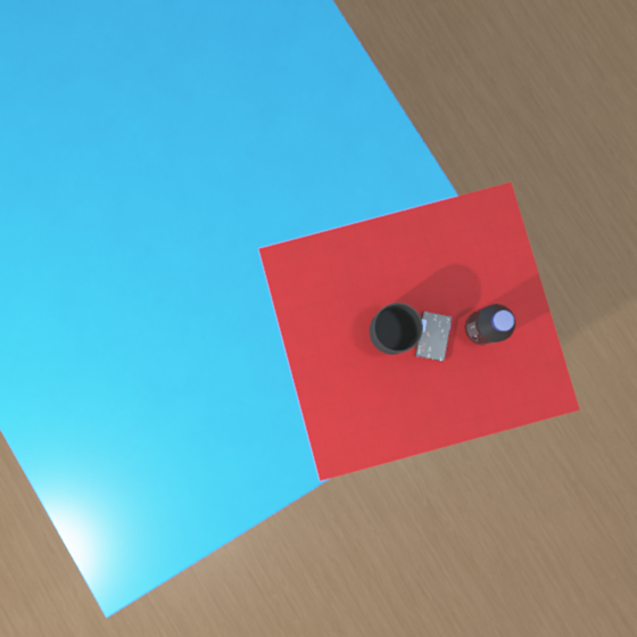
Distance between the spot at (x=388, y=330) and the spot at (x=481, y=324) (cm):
16.3 cm
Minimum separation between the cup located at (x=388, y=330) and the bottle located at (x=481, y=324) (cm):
8.3 cm
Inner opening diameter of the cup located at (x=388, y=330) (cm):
7.3 cm
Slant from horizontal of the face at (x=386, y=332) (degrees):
0°
